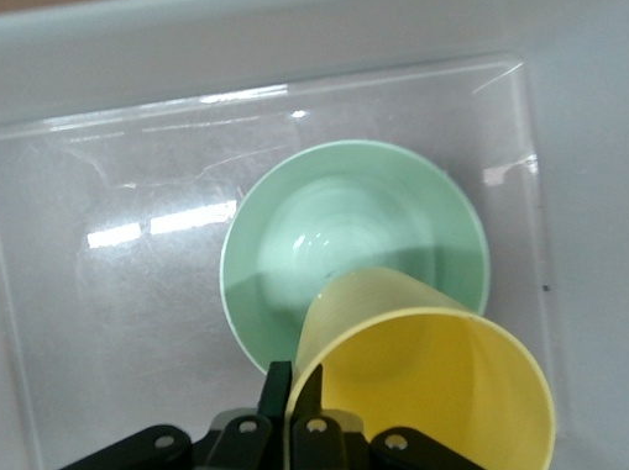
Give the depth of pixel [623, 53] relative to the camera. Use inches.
I'd estimate 7.2 inches.
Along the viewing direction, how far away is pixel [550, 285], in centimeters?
Roughly 25.8 centimeters from the viewpoint.
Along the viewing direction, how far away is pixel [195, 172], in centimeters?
Its depth is about 25.5 centimeters.
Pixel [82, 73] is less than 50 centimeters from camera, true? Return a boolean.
True
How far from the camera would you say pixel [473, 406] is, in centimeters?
About 17.5 centimeters.
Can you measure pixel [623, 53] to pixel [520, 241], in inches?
~4.2 inches
